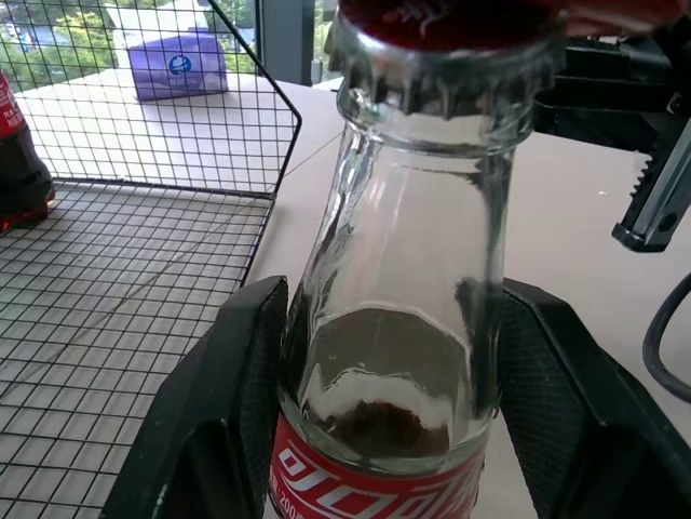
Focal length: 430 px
The distance between the lens and the point at <472, 460> is 3 inches.
Measured from the camera, the point at <310, 402> is 3 inches away.
Taking depth into account, the point at <17, 275> and the point at <470, 191> are 11 inches apart.
When the point at <470, 191> and the point at <315, 147> are compared by camera distance, the farther is the point at <315, 147>.
